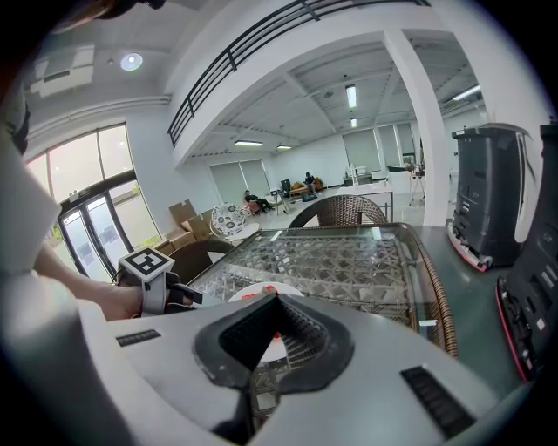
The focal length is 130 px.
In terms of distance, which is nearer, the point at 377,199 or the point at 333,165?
the point at 377,199

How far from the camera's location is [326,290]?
0.227m

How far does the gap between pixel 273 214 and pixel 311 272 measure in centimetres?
419.2

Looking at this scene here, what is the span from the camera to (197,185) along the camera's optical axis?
359.3 centimetres

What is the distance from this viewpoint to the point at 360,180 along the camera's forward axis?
2.760 meters

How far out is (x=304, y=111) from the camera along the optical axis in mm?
2612

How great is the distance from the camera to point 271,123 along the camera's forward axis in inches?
117.11

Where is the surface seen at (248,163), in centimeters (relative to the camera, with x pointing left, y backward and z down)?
(139.3, -533.0, -288.1)

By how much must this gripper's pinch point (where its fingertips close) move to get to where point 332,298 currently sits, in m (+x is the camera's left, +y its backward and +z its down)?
(-0.098, -0.101, 0.069)

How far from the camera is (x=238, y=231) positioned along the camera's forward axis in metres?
1.420

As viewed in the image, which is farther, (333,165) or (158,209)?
(333,165)

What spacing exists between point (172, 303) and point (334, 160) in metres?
5.930

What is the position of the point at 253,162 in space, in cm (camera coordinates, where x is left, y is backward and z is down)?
(124.1, -551.1, -301.3)

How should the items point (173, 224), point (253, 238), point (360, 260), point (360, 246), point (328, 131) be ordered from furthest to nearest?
point (328, 131) → point (173, 224) → point (253, 238) → point (360, 246) → point (360, 260)

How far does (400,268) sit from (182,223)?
12.646 ft

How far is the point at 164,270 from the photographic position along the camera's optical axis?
0.146 meters

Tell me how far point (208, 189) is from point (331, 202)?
431.0 centimetres

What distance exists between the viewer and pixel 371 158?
4.132 metres

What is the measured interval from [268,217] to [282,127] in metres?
2.899

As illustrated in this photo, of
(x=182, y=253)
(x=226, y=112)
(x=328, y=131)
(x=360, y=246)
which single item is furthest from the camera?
(x=328, y=131)

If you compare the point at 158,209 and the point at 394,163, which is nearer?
the point at 158,209

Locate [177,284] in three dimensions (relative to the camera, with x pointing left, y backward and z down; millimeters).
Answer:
(146, -150, 78)

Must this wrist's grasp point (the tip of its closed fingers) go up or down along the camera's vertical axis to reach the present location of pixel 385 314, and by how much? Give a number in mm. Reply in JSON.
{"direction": "down", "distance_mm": 72}

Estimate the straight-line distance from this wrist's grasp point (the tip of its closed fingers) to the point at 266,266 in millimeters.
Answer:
267

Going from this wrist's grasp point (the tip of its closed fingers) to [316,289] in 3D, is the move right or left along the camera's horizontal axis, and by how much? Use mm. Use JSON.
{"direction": "right", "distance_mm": 77}

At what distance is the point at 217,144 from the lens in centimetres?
315.4

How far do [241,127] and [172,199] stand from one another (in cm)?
264.8
